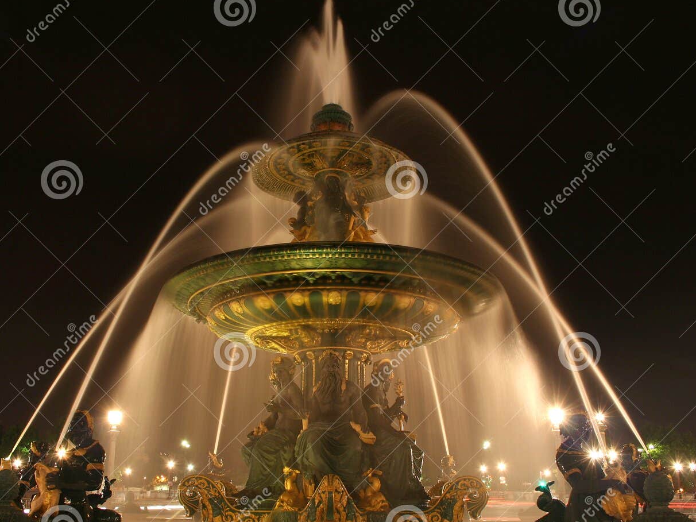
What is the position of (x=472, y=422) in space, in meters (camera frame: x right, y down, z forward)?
(6.36, 8.22, 36.07)

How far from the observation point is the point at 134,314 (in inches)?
764

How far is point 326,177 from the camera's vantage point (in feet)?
52.1

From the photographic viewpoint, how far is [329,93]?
18899 millimetres

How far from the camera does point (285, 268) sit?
40.7 feet

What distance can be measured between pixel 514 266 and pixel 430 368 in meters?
4.55

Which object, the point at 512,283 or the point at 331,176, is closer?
the point at 331,176

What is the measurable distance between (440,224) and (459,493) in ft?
31.8

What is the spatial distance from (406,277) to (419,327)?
2.20 meters

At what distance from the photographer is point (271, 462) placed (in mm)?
12794

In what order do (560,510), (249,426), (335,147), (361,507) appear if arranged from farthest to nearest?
(249,426) > (335,147) > (361,507) > (560,510)

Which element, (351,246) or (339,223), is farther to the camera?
(339,223)

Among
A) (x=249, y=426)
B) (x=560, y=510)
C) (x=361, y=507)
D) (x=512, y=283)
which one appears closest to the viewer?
(x=560, y=510)

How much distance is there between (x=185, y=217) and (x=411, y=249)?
10.4 m

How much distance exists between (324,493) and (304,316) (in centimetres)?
346

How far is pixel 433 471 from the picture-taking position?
4079cm

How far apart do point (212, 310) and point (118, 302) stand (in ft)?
22.5

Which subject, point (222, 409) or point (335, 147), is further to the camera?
point (222, 409)

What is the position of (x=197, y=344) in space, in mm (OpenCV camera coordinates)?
(-4233, 2345, 19720)

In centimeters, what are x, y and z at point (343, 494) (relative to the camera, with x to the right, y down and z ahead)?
(-7, 379, 1137)

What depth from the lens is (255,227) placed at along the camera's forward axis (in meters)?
20.9

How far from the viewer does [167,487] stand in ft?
186

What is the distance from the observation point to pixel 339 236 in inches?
600
